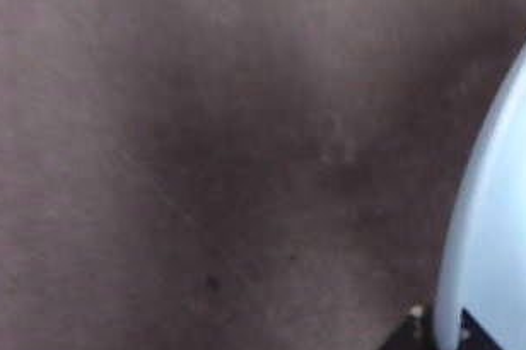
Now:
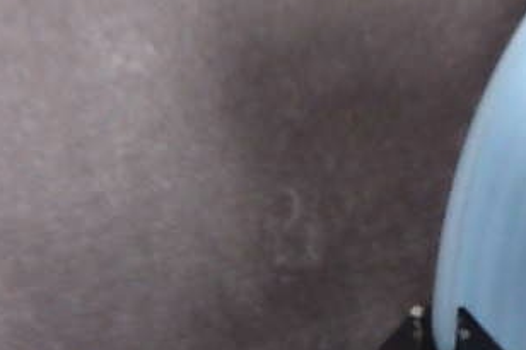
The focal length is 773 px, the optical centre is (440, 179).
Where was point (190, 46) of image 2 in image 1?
[266, 16]
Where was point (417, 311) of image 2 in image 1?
on the gripper
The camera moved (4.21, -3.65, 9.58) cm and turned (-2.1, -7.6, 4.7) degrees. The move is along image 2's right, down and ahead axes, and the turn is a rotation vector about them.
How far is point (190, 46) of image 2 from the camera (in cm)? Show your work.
In image 1: (266, 16)
Lens distortion: small
With the camera's turn undone = (266, 16) rotated by (2.1, 7.6, -4.7) degrees = (357, 1)
Disparity in x = 357 - 190 = 167 px
Pixels from centre = 357 - 440 = -83 px
Depth = (focal length * move right - pixels from centre * move ahead) / disparity = (773 * 4.21 - (-83) * 9.58) / 167 = (3254.33 - (-795.14)) / 167 = 4049.47 / 167 = 24.2 cm
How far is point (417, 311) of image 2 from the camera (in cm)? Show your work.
In image 1: it moves with the camera, so can't triangulate
Depth by eye ~ 12.9 cm
